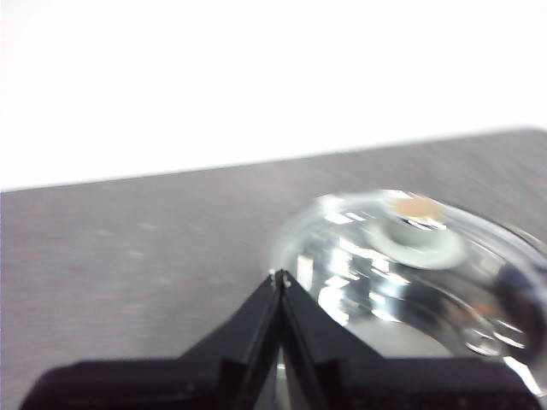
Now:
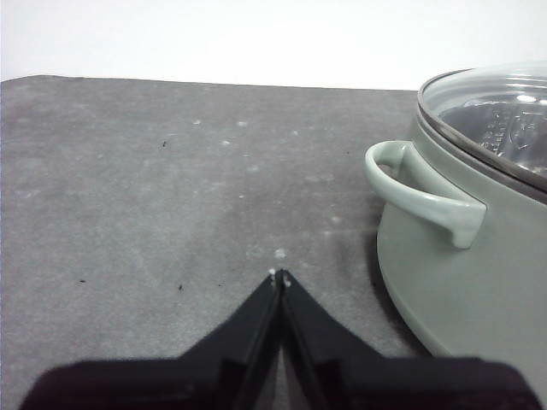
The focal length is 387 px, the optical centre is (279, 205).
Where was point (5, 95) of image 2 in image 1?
out of view
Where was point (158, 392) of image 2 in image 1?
on the gripper
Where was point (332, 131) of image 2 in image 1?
[230, 218]
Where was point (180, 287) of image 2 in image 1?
out of view
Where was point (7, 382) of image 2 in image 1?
out of view
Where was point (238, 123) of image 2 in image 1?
[144, 225]
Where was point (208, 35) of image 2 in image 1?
[102, 137]
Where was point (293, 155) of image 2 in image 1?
[197, 255]
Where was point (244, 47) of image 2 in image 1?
[139, 142]
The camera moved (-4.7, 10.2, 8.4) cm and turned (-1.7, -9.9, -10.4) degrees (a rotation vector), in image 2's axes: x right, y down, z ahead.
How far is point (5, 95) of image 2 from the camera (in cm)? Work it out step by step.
Same point in image 1: out of view, so can't triangulate
Depth ≈ 62.1 cm
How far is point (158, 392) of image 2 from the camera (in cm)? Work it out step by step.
Same point in image 1: it moves with the camera, so can't triangulate
Depth ≈ 5.2 cm
